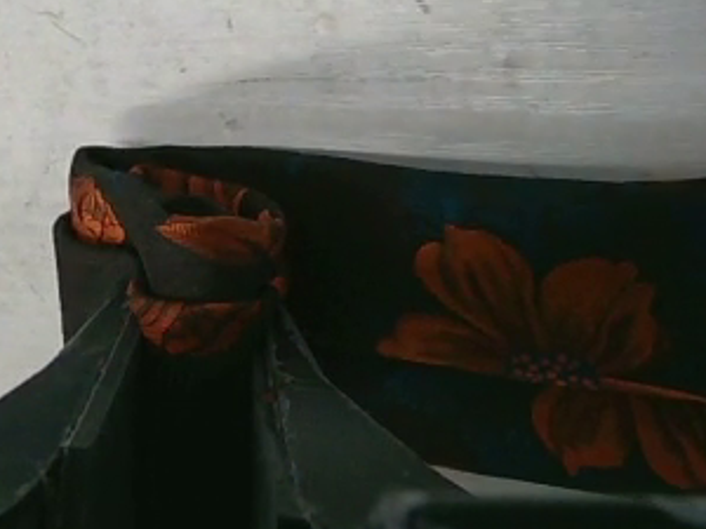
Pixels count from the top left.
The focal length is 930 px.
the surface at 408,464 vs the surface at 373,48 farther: the surface at 373,48
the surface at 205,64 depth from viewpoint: 160 millimetres
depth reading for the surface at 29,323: 196 millimetres
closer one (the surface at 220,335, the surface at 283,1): the surface at 220,335
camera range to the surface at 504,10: 140 millimetres
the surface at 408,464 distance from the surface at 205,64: 98 millimetres
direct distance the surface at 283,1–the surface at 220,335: 61 millimetres
